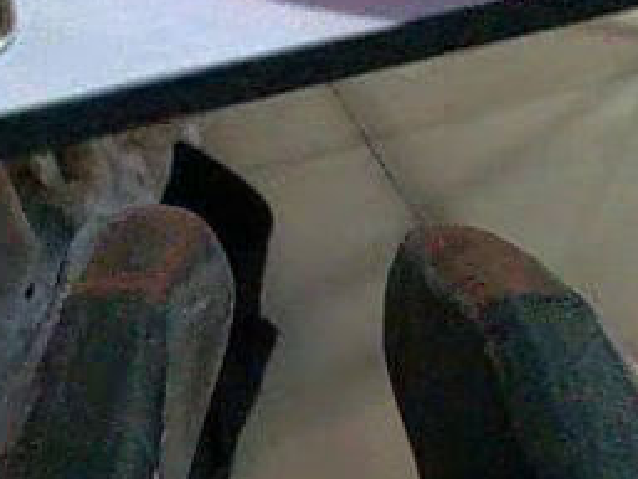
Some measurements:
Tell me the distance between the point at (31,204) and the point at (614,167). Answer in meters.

0.662 m

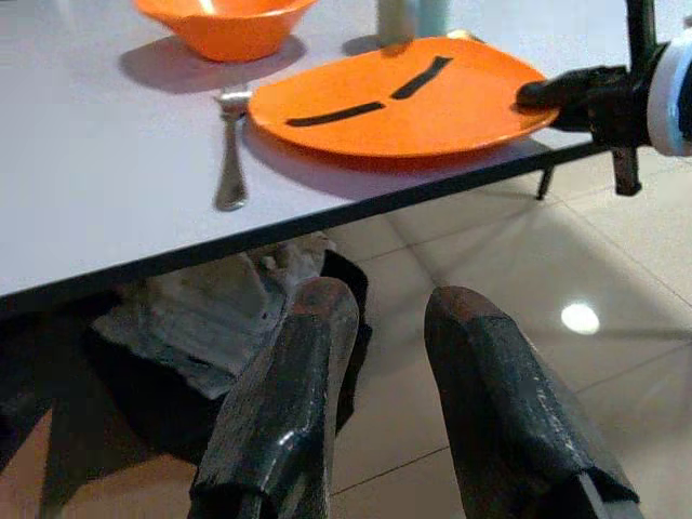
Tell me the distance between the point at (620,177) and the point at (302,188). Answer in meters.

0.200 m

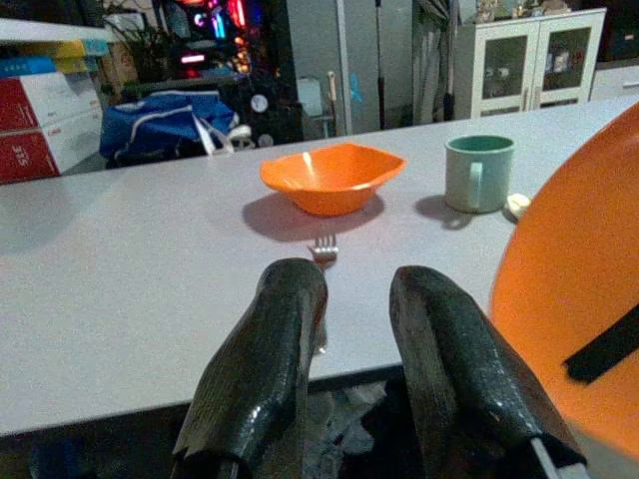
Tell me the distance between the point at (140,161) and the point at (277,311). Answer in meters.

0.950 m

